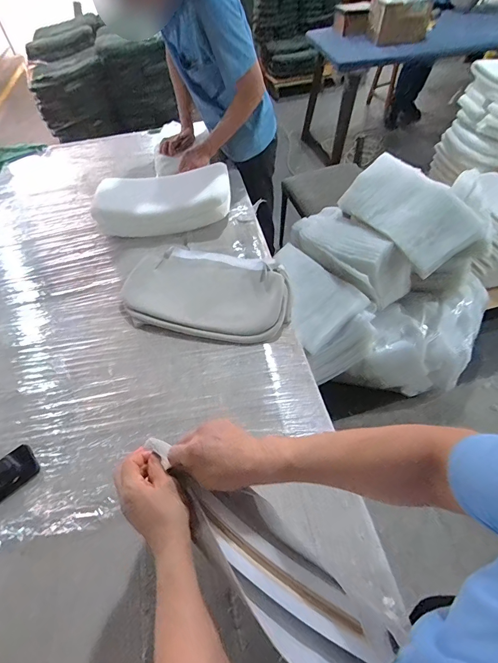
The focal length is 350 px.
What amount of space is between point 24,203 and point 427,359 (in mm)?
1712

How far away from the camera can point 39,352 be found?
928 mm

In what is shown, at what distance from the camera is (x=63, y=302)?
1.02m

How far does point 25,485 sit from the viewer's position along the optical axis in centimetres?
70.4

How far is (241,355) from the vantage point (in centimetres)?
87.1

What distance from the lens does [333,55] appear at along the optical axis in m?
2.33

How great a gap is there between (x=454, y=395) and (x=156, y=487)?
1458mm

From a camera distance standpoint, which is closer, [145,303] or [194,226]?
[145,303]

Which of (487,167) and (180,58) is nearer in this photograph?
(180,58)

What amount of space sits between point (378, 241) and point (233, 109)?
27.11 inches

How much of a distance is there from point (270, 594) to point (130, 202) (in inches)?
42.91

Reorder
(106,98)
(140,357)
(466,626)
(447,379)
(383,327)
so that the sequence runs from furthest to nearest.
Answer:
(106,98), (447,379), (383,327), (140,357), (466,626)

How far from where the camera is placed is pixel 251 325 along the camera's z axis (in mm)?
919

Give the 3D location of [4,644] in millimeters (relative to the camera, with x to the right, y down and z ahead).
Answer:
(-390, 502, 549)

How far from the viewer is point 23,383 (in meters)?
0.86

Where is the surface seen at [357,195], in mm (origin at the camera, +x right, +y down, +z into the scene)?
(428, -532, 1414)

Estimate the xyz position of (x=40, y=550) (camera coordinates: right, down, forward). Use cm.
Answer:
(-37.3, 39.4, 62.0)

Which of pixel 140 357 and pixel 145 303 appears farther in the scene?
pixel 145 303

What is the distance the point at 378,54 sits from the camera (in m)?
2.15

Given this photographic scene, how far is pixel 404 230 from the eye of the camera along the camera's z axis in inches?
50.04

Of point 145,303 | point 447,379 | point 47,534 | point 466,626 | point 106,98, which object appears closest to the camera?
point 466,626

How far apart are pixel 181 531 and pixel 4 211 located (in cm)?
148.7

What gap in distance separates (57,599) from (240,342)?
609mm
